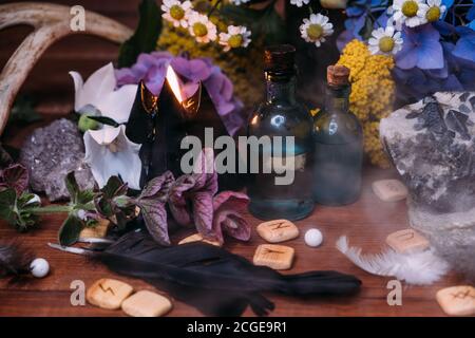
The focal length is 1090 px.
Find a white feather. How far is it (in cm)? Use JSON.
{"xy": [398, 263], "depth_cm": 70.5}
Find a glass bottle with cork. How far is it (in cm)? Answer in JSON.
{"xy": [289, 148], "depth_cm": 75.8}
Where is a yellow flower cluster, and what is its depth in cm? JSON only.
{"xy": [369, 93], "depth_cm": 78.4}
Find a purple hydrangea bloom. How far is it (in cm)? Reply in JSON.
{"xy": [191, 77], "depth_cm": 81.9}
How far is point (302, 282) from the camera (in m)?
0.68
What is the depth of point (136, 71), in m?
0.83
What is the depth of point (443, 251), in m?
0.71
